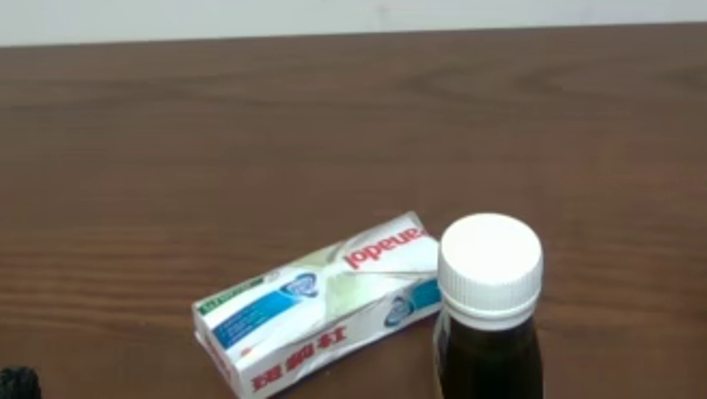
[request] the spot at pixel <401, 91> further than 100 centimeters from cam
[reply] no
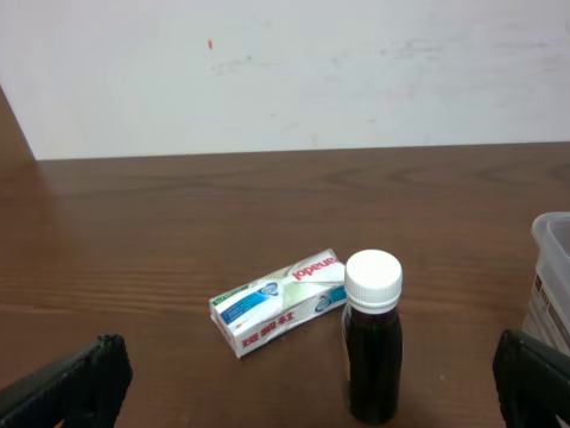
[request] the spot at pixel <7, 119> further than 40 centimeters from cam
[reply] yes
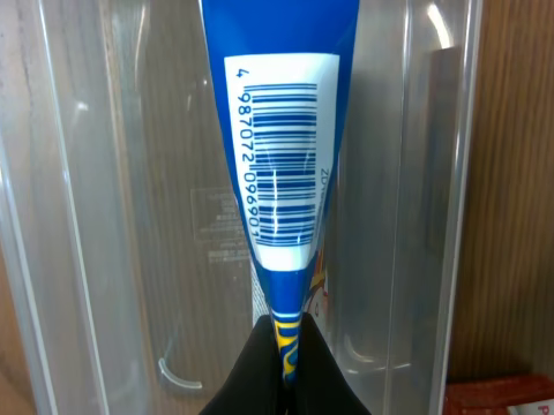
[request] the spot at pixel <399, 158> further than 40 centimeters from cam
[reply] no
